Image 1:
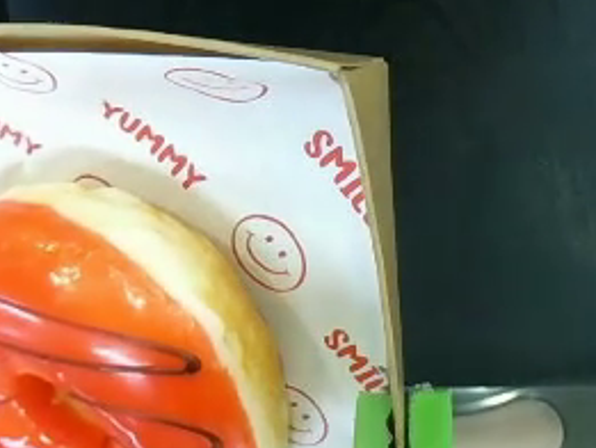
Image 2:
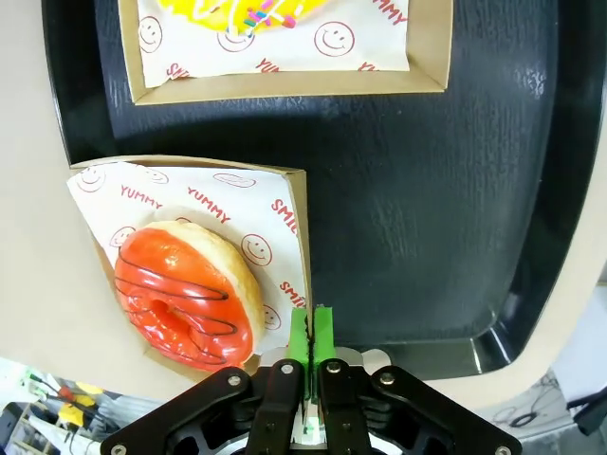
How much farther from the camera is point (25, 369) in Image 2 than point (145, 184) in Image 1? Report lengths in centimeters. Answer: 41.4
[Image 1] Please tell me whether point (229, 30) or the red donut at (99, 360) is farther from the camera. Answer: point (229, 30)
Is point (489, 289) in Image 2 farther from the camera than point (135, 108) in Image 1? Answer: yep
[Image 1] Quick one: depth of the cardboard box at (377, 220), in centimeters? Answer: 14.2
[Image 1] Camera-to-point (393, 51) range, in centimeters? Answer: 22.3
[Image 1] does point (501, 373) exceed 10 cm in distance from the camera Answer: yep
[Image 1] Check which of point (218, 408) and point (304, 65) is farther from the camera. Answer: point (218, 408)
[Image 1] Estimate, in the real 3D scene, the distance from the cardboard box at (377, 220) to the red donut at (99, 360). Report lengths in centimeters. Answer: 5.9
